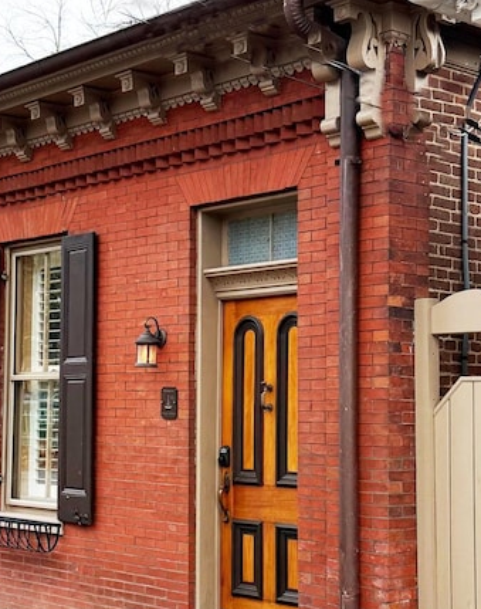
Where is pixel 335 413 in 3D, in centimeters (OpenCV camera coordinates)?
(55, 63, 689)

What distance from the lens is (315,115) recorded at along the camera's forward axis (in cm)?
710

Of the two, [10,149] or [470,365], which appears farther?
[10,149]

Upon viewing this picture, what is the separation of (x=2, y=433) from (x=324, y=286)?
12.2 feet

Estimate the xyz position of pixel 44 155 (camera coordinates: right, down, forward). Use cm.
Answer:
(-155, -118, 923)

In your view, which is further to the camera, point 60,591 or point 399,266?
point 60,591

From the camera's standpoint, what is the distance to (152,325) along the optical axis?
8.14 metres

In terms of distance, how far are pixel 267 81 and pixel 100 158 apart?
1.88 metres

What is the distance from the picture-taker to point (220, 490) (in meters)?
7.85

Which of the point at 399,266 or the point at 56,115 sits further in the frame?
the point at 56,115

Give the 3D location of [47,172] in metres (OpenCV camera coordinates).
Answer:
(-1.52, -1.04, 9.17)

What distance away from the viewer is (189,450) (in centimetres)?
784

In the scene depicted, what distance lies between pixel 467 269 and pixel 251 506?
6.87ft

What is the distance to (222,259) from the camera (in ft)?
26.4

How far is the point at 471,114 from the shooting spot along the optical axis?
7.25 m

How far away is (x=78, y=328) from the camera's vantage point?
8.69m

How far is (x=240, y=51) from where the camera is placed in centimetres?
721

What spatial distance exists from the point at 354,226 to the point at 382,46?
3.39 ft

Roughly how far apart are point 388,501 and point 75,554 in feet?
9.96

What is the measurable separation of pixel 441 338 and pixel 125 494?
106 inches

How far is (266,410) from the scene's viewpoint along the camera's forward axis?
766cm
